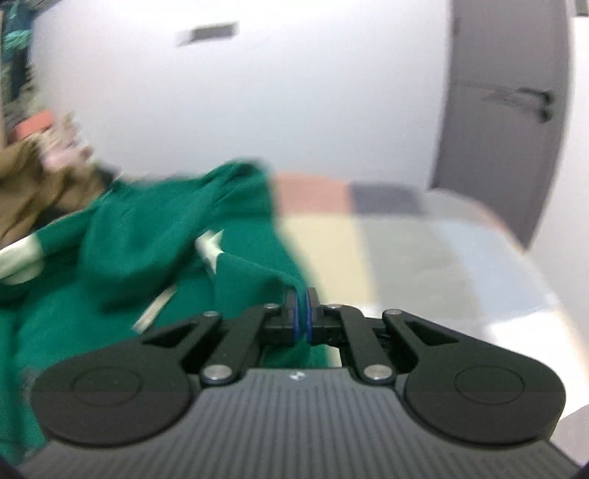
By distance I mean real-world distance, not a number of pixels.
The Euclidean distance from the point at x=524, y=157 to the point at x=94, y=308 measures 132.4 cm.
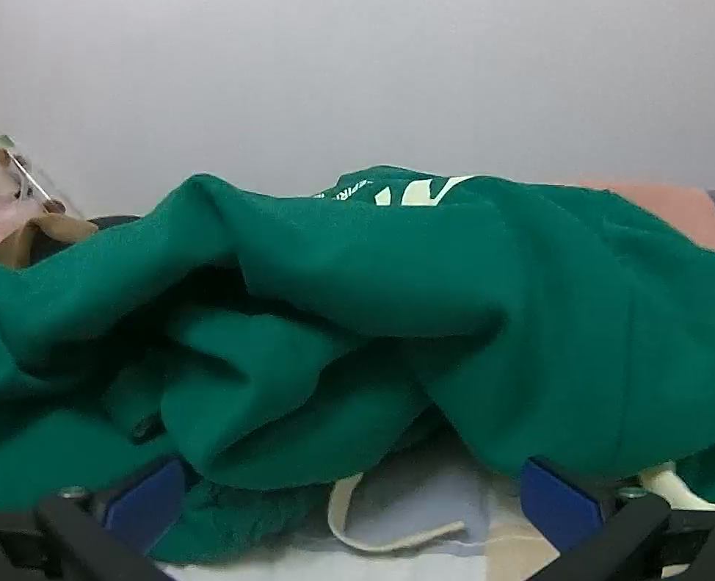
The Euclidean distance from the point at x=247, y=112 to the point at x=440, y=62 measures 58.6 cm.
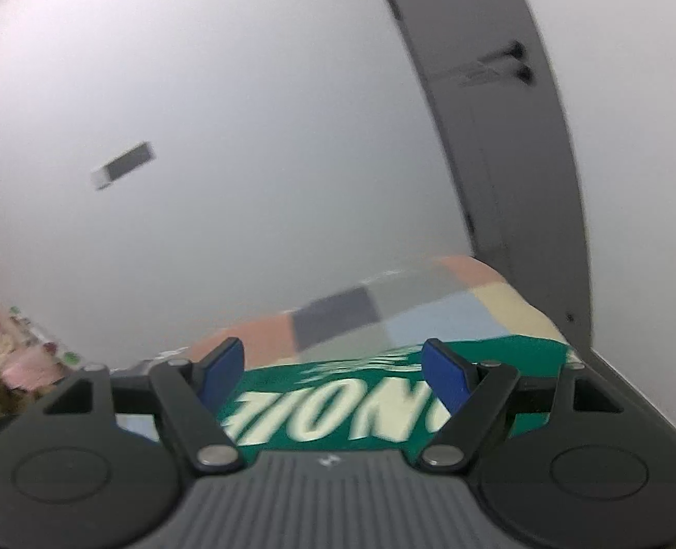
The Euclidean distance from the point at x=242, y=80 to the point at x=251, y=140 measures 26.8 cm.
